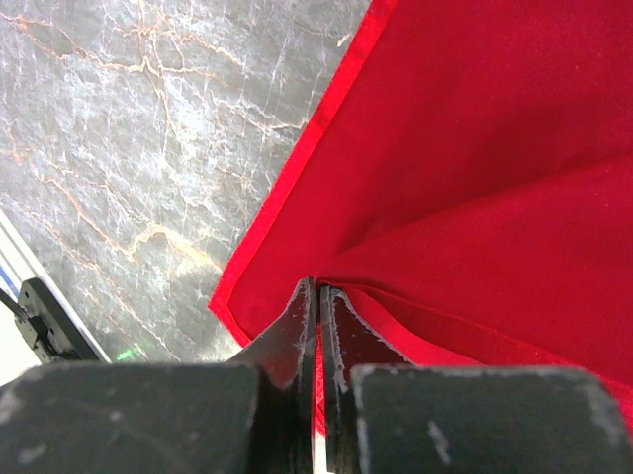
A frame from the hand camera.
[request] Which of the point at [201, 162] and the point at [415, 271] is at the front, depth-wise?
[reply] The point at [415, 271].
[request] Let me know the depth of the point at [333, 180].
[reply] Approximately 18.2 cm.
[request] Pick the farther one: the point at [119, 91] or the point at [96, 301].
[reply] The point at [96, 301].
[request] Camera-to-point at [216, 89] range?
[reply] Approximately 20.8 cm.
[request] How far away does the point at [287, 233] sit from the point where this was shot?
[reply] Approximately 20.5 cm.
